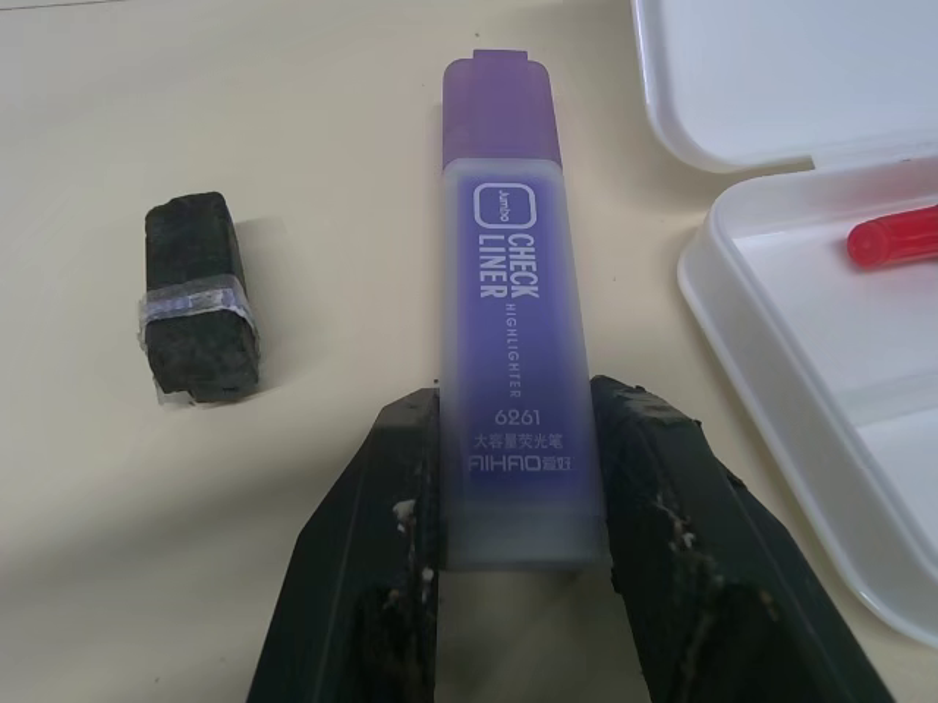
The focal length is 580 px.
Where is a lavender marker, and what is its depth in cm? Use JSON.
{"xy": [522, 506], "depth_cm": 8.3}
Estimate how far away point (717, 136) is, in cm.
12.5
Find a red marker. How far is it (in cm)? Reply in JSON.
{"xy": [903, 235], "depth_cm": 12.1}
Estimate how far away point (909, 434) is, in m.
0.106
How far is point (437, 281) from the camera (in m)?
0.124
